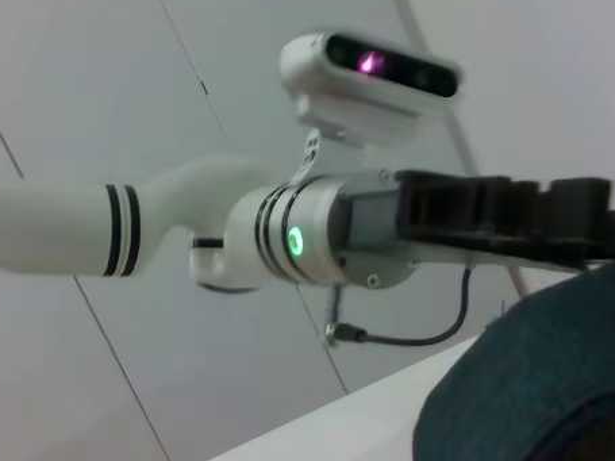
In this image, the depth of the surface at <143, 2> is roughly 4.3 ft.
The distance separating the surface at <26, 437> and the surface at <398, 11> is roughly 3.2 ft.
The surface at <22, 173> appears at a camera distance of 4.4 ft.
